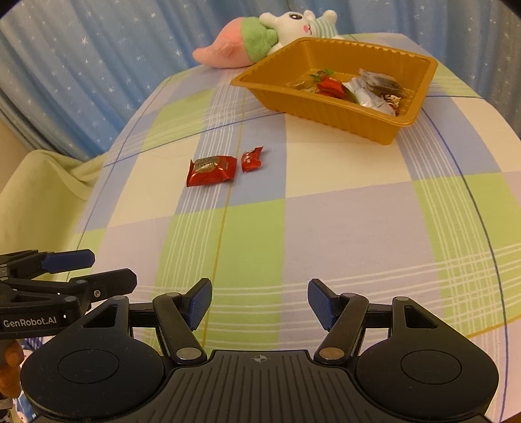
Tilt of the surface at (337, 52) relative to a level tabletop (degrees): 77 deg
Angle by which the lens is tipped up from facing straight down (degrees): 38 deg
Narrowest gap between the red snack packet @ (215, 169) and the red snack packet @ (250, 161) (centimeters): 1.0 centimeters
